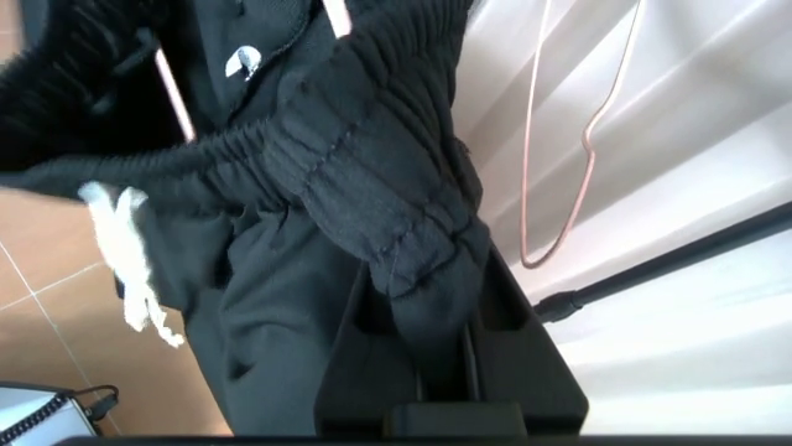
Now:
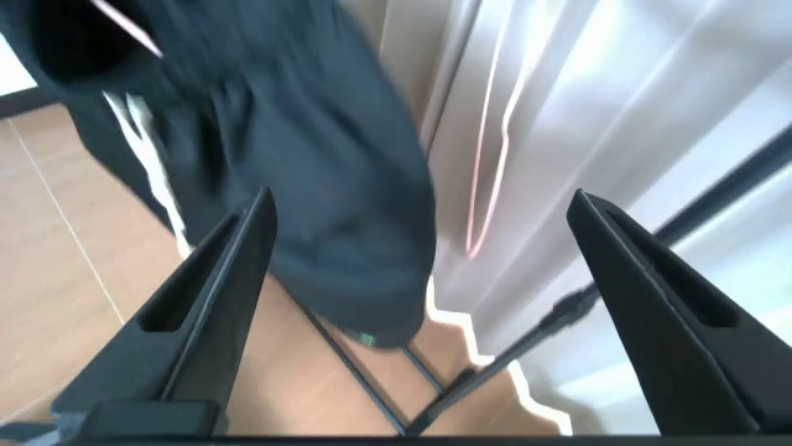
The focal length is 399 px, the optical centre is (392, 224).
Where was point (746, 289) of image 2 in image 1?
[680, 298]
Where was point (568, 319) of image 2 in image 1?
[555, 315]
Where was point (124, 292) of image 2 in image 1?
[18, 234]
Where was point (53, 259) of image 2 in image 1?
out of view
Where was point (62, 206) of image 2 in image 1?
out of view
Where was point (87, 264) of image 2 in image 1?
out of view
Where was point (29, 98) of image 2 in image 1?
out of view
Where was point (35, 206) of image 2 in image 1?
out of view
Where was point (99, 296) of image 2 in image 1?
out of view
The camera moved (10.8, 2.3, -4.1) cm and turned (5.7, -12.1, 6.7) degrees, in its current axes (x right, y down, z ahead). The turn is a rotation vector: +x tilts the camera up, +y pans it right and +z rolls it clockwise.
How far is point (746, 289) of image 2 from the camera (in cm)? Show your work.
In image 1: (680, 298)
Lens distortion: too large to triangulate
Depth by eye ≈ 57.5 cm
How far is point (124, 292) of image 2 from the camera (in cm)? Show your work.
In image 1: (18, 234)
Lens distortion: too large to triangulate
Depth by eye ≈ 118.6 cm
